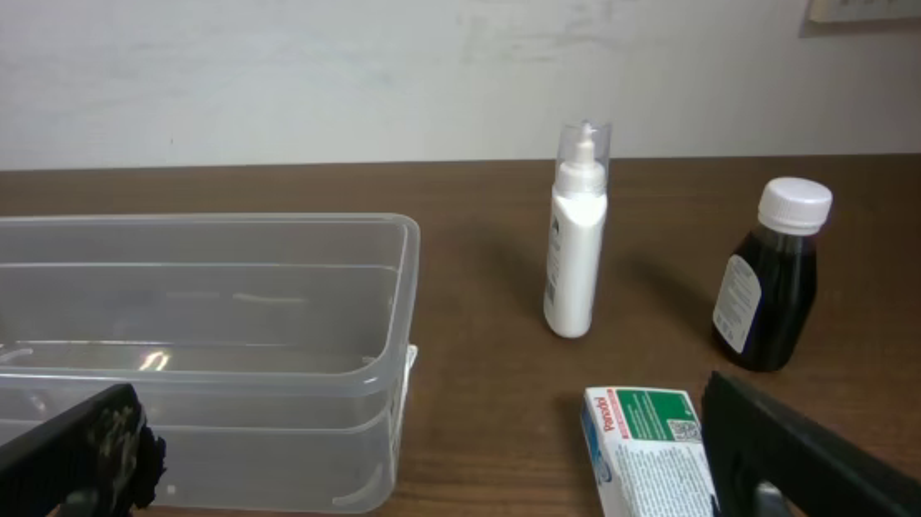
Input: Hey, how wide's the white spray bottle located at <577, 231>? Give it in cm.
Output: 2.9 centimetres.
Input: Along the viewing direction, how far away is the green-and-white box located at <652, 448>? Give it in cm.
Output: 24.3 centimetres.
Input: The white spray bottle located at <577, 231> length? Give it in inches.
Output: 5.4 inches.
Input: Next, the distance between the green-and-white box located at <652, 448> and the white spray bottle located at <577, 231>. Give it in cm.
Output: 11.8 centimetres.
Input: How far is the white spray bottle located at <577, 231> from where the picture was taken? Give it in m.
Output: 0.310 metres.
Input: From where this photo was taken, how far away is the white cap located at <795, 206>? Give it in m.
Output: 0.275 metres.
